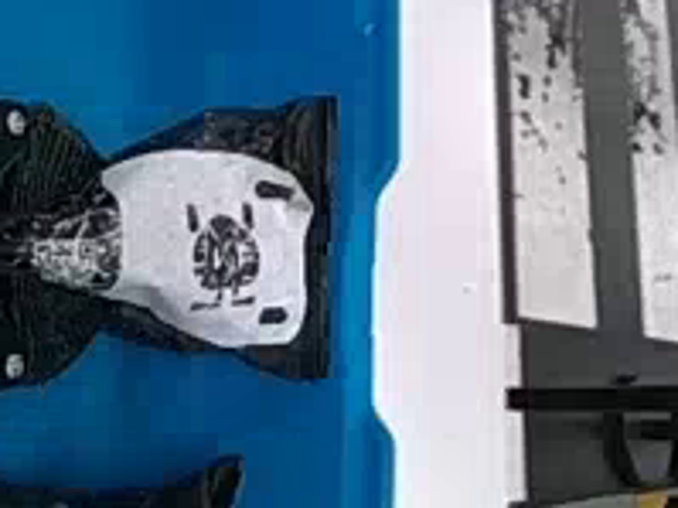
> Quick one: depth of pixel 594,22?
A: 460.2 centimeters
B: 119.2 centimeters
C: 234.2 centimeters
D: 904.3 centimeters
C
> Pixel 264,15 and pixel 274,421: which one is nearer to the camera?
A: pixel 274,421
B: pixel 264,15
A
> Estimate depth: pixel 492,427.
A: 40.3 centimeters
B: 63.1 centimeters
A
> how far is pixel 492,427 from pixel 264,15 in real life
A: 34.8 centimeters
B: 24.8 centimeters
B
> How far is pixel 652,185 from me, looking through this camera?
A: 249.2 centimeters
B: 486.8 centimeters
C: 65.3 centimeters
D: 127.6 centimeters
A
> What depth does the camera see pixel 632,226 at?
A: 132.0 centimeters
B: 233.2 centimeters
B
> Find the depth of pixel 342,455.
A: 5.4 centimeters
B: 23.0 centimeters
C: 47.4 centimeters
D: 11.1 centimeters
B
